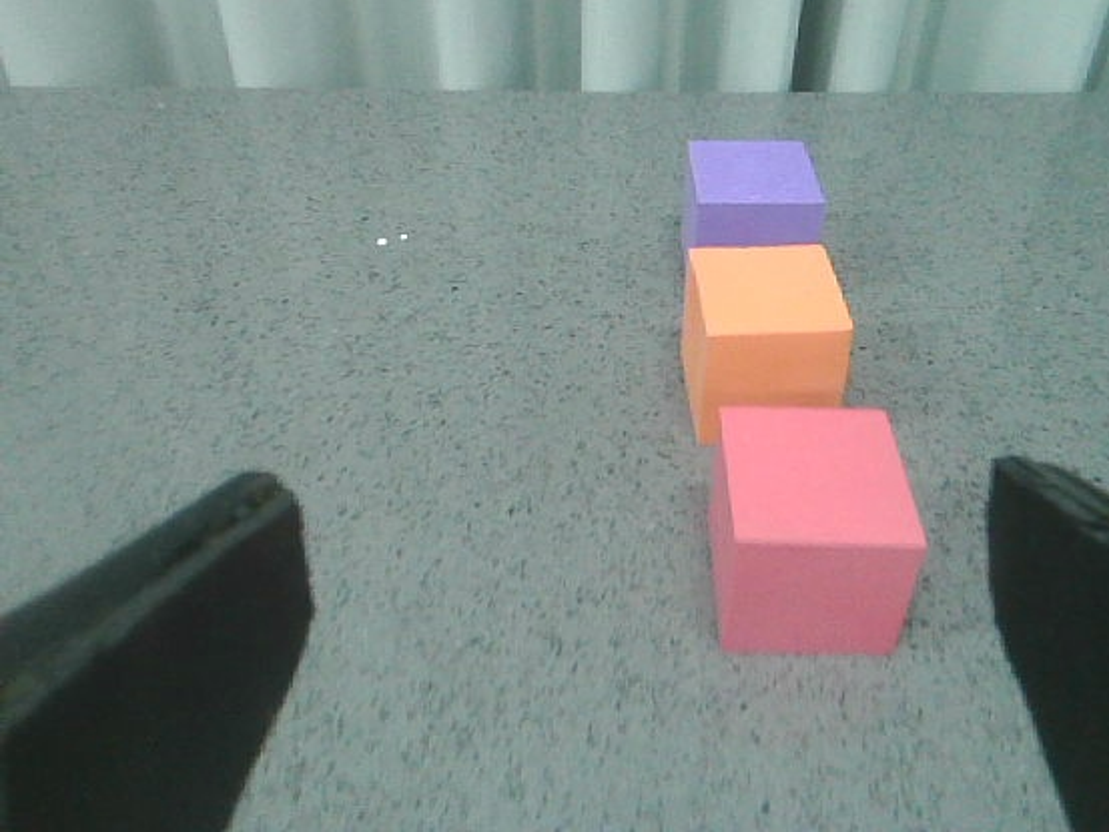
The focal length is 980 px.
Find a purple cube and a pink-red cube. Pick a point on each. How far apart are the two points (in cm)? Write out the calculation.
Purple cube: at (755, 195), depth ~ 45.9 cm
Pink-red cube: at (817, 536), depth ~ 30.1 cm
Offset across the image ~ 12.2 cm
Depth offset = 45.9 - 30.1 = 15.8 cm
Distance = sqrt(offset across the image**2 + depth offset**2) = sqrt(12.2**2 + 15.8**2) = 20.0 cm
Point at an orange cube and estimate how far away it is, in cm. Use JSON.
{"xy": [769, 329], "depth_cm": 37.7}
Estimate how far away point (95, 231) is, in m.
0.521
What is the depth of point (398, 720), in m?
0.314
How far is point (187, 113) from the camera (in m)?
0.626
